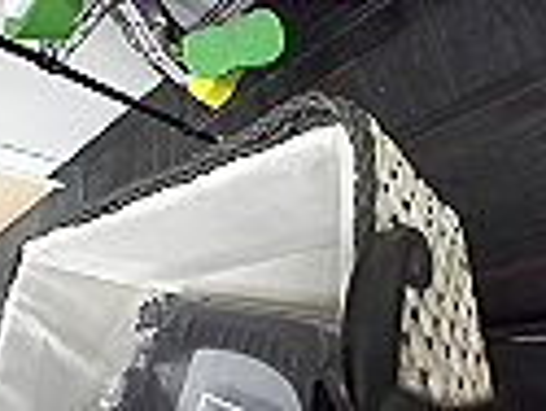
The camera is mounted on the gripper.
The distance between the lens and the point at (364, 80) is 99.3 cm.
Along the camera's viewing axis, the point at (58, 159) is 184.5 cm out.
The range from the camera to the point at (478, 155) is 77.2 cm.
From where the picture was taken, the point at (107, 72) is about 140.9 cm away.
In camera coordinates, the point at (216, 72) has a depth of 88.5 cm.
